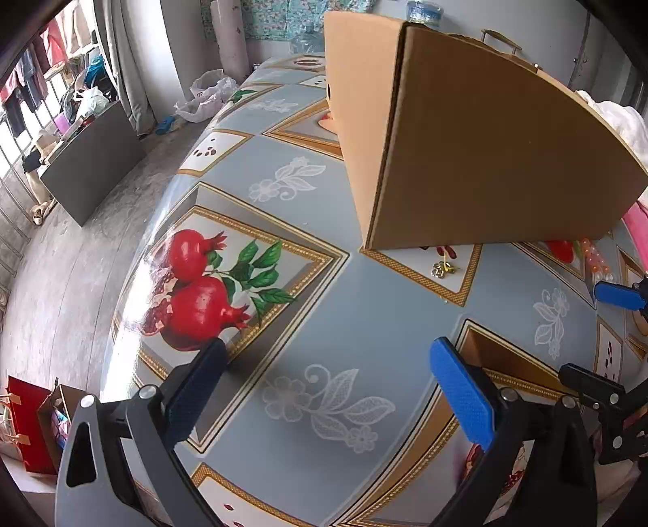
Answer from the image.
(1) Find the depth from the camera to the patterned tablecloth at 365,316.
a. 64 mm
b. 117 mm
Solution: b.
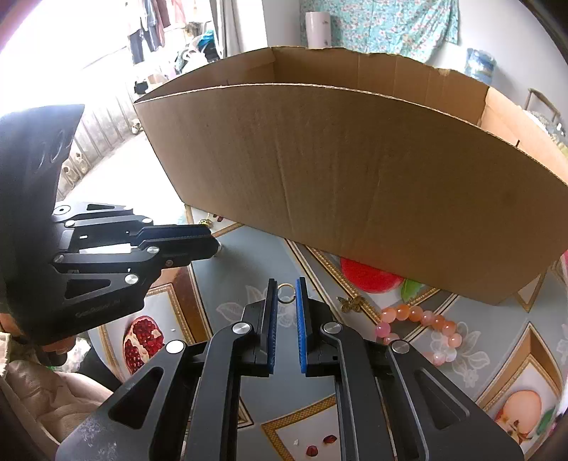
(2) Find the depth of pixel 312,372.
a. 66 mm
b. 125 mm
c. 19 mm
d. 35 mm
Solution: a.
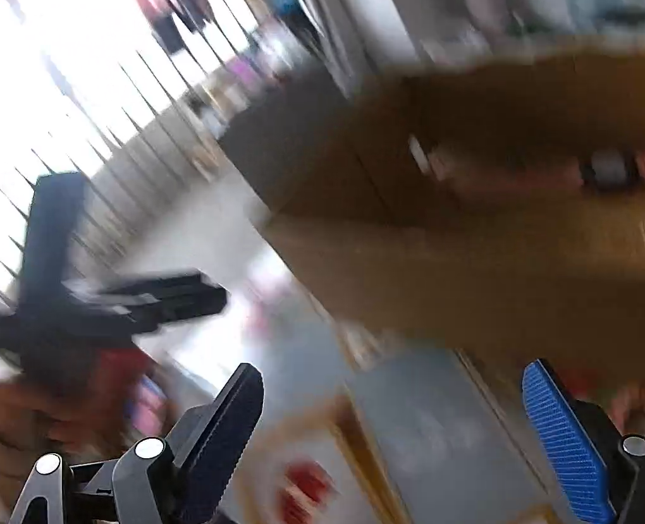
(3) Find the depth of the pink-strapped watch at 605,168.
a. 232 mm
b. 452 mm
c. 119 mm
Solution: a.
